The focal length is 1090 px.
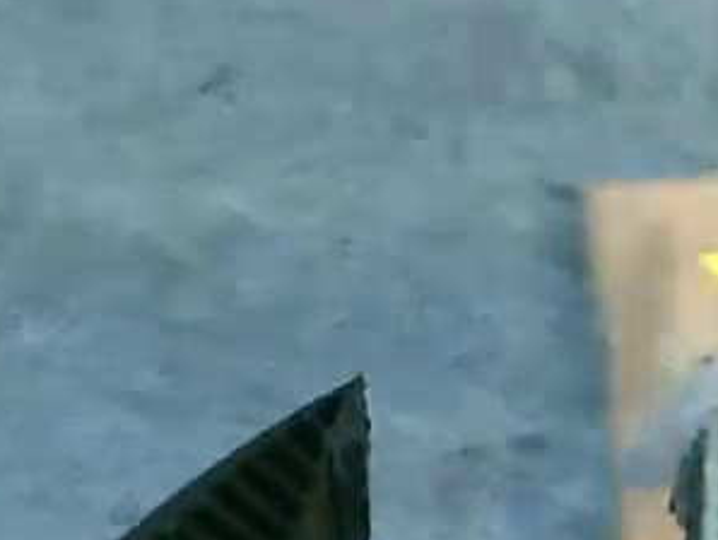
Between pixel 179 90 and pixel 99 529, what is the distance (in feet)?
0.20

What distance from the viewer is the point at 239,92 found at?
0.499 ft

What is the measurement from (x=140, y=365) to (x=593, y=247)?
0.07 meters

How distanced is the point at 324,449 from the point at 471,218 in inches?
1.74

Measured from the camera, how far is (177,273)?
153mm

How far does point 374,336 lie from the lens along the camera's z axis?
0.15 metres

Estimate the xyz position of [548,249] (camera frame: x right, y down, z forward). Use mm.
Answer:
(26, -3, 147)

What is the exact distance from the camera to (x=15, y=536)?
6.14 inches

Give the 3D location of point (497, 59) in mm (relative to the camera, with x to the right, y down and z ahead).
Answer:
(19, -29, 148)

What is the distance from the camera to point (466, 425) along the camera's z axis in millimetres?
148

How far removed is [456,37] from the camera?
5.84 inches

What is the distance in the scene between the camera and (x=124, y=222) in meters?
0.15

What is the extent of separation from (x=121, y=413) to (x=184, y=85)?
0.152 feet

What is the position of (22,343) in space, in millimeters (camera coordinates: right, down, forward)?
(-47, 10, 156)

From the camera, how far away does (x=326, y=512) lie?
0.12m

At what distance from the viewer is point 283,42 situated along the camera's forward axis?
0.497ft

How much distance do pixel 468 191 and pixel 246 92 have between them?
34 millimetres

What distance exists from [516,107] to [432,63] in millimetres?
13
